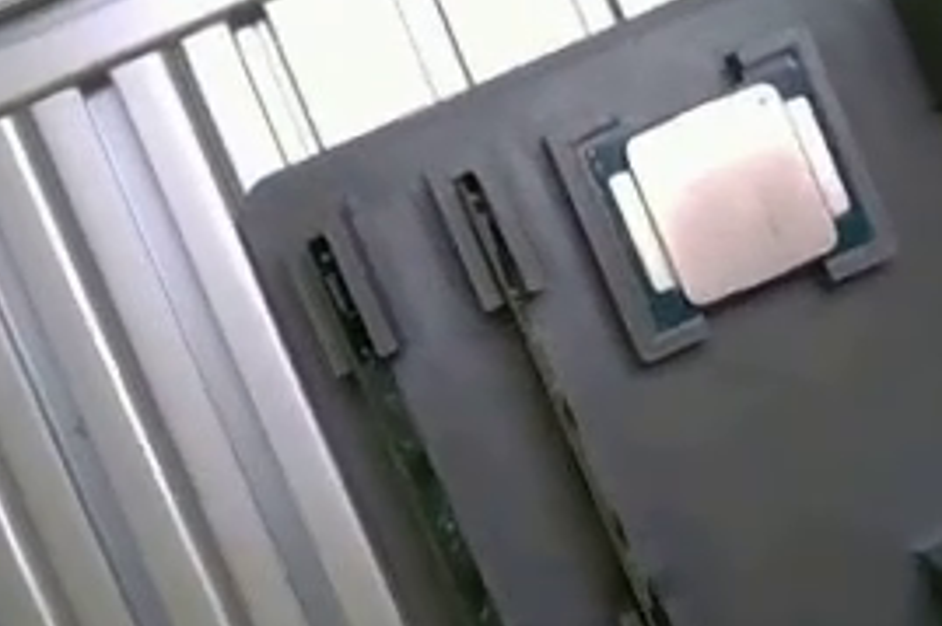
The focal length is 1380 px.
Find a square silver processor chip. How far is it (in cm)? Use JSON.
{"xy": [730, 194], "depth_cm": 31.1}
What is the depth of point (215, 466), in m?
0.340
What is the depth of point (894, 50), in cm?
32.3
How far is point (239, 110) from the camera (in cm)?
33.5
